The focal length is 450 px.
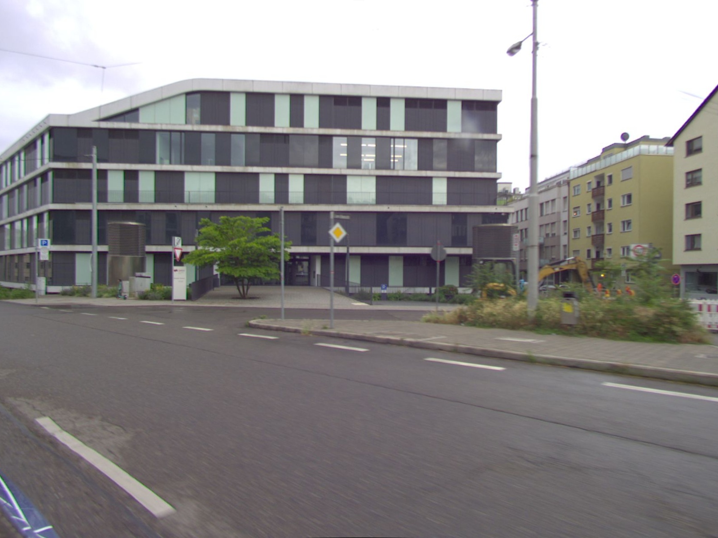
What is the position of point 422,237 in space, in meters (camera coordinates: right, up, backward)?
(5.74, 2.72, -39.99)

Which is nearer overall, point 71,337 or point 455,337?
point 455,337

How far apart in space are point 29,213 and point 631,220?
62.3 metres

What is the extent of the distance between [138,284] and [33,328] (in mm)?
13553

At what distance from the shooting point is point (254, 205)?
41.4 meters

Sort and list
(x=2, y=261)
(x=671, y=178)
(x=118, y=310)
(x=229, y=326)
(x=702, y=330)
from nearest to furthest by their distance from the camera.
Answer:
1. (x=702, y=330)
2. (x=229, y=326)
3. (x=118, y=310)
4. (x=671, y=178)
5. (x=2, y=261)

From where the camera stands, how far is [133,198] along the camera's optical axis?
1606 inches

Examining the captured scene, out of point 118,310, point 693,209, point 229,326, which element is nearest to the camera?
point 229,326

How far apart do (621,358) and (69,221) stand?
4489 centimetres

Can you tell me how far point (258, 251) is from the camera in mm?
27520

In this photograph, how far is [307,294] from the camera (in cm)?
3649

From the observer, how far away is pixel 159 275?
4086 centimetres

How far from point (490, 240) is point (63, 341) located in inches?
1084

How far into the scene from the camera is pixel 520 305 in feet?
47.6

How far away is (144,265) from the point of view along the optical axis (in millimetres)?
34724

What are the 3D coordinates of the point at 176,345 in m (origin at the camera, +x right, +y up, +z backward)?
(-4.54, -1.86, -11.18)

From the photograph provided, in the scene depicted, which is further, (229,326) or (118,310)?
(118,310)

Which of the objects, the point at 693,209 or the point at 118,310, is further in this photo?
the point at 693,209

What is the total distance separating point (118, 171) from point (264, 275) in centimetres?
2158

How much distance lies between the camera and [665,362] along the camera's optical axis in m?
7.75

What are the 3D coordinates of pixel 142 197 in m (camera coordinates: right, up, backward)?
(-19.62, 6.35, -40.82)

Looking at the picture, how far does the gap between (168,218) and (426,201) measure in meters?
23.6

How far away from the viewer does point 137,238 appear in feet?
112
